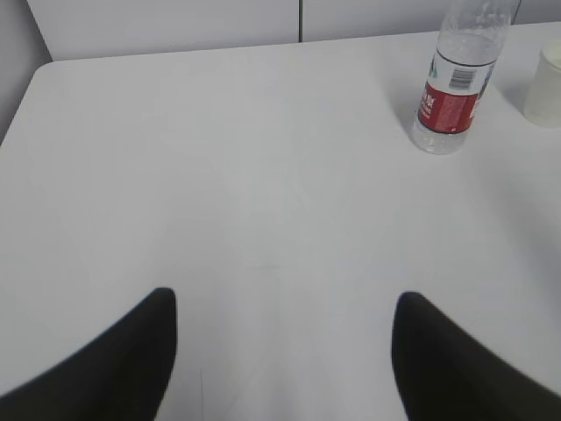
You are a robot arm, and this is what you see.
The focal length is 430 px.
**what is distance of the point at (x=500, y=228) to the camera
Tell me briefly.**
About 43.9 cm from the camera.

**Find the distance between the point at (x=212, y=17) and the point at (x=138, y=180). Tell me briefly.**
Close to 32.2 cm.

**Find the depth of the point at (x=409, y=166). Tell me briefly.**
Close to 50.5 cm.

**Along the viewing direction, how far away is the point at (x=138, y=180)? Tell me briefly.**
Approximately 49.9 cm.

**From where the camera stands, is the point at (x=538, y=150) or the point at (x=287, y=408) closer? Tell me briefly.**
The point at (x=287, y=408), I think.

**Which object has the greater depth, the point at (x=212, y=17) or the point at (x=205, y=177)? Tell me briefly.**
The point at (x=212, y=17).

**how far away is the point at (x=409, y=166) from the point at (x=538, y=150)
Tell me briefly.**
Approximately 15.7 cm.

